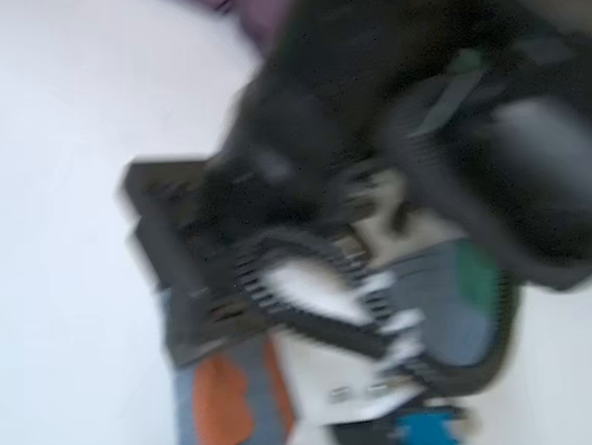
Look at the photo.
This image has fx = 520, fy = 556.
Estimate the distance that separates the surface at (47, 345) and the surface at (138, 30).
22 cm

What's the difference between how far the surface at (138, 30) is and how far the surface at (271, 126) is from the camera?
20 cm

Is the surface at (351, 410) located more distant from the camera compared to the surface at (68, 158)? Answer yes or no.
no

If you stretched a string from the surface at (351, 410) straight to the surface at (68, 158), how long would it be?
22 cm

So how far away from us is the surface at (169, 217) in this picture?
19 cm

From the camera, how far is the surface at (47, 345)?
25 cm

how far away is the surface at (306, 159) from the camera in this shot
17 cm

